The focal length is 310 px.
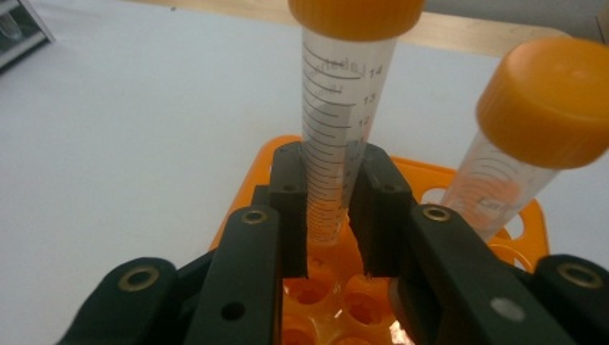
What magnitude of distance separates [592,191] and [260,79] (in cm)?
23.4

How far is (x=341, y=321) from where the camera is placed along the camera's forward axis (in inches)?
4.08

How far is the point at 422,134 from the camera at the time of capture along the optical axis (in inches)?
8.43

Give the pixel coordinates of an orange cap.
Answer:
(356,15)

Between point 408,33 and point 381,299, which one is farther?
point 408,33

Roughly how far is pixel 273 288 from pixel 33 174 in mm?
229

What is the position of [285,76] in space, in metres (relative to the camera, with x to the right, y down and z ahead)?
(-0.015, -0.078, 0.256)

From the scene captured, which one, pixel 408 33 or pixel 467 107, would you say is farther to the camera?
pixel 408 33

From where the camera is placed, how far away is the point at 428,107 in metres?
0.230

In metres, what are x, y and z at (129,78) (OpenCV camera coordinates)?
(-0.146, -0.079, 0.260)

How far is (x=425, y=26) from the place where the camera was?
0.331 m

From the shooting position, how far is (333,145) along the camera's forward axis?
7.2 cm

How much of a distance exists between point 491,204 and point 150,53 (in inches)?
11.86

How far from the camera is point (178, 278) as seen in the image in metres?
0.062

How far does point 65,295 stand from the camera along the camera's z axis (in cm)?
15.9

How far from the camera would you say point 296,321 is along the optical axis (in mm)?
104

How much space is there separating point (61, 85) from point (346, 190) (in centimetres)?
28.2

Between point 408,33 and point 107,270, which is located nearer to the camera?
point 107,270
